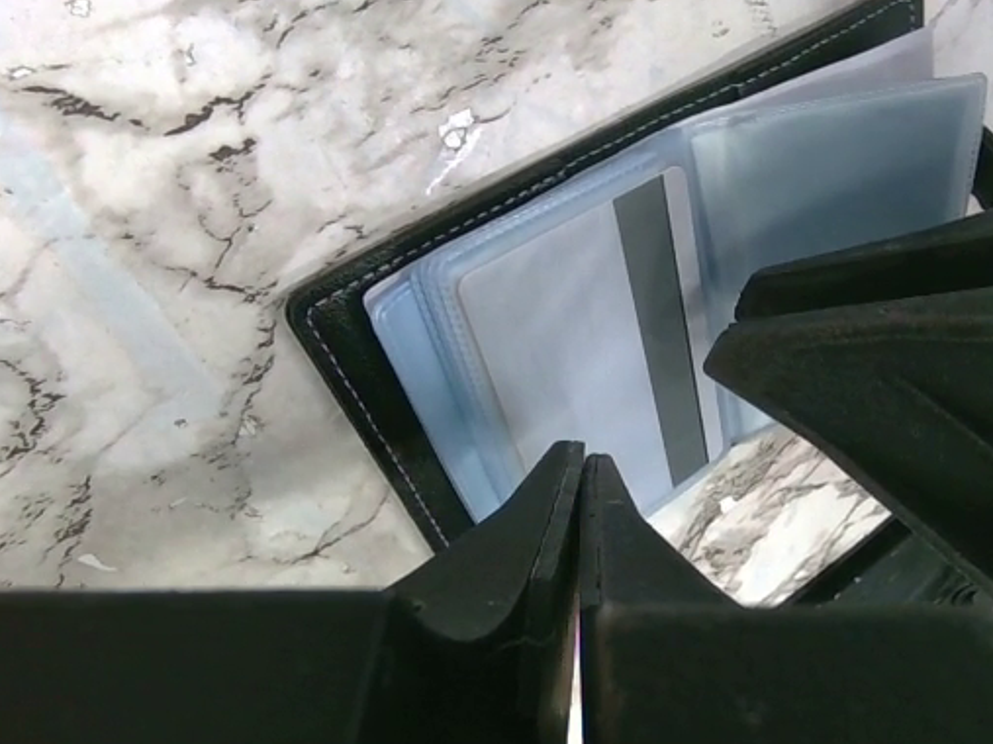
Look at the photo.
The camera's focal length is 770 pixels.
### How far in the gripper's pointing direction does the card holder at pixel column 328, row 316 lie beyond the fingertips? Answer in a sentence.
The gripper's remaining advance to be level with the card holder at pixel column 328, row 316 is 0.014 m.

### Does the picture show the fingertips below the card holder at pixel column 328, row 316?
Yes.

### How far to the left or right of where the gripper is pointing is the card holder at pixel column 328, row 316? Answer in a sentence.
With respect to the gripper tips, the lateral displacement of the card holder at pixel column 328, row 316 is 0.044 m left.

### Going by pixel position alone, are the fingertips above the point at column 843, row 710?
Yes.

